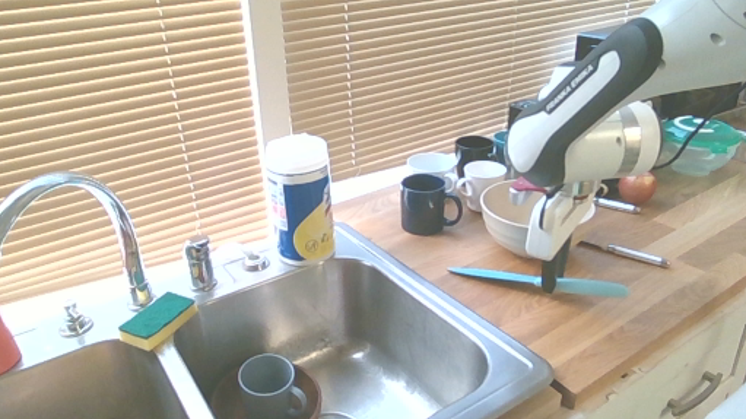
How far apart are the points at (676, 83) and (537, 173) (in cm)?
18.0
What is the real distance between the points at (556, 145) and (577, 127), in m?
0.036
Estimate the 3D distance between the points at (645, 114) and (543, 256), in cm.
22.2
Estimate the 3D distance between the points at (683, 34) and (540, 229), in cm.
33.6
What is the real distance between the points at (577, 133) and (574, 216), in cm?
26.8
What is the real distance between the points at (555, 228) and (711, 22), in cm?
34.8
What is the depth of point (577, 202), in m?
0.803
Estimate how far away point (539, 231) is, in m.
0.769
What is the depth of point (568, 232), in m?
0.824
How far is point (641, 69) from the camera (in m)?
0.517
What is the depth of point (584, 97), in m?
0.580
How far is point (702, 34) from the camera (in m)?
0.481
